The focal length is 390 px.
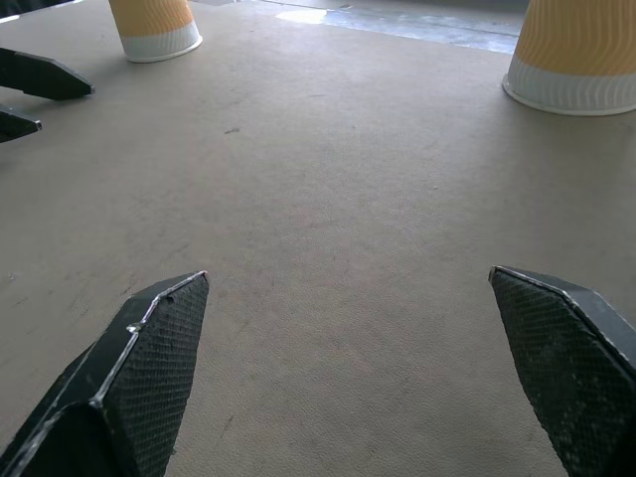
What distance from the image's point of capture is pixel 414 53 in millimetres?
266

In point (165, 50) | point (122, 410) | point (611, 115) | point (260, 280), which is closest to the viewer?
point (122, 410)

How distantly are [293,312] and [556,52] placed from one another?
0.18m

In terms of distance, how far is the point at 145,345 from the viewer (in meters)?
0.07

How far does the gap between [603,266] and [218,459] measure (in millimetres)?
128

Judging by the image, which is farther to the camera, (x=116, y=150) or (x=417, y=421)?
(x=116, y=150)

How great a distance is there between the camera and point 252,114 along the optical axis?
0.762ft

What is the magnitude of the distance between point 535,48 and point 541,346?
0.17 metres

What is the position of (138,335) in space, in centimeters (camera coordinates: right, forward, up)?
(-3.0, 6.6, -1.6)

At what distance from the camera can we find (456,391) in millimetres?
101

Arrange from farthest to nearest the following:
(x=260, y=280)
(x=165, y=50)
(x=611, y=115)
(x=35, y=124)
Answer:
(x=165, y=50) → (x=35, y=124) → (x=611, y=115) → (x=260, y=280)

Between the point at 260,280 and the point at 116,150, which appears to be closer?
the point at 260,280

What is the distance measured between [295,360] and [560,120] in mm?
174

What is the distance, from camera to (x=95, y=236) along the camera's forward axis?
0.561 feet

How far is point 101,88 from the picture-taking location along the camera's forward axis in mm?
295

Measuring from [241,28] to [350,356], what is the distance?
0.35 m

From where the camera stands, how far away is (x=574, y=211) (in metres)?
0.14

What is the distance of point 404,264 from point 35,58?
0.29m

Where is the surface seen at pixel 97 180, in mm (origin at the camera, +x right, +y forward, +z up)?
(-113, 202, 31)

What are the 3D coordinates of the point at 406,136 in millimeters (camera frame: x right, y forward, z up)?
(47, 193, 51)

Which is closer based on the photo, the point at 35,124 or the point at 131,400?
the point at 131,400

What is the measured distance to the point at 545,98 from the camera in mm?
193

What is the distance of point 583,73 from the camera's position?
0.18 meters
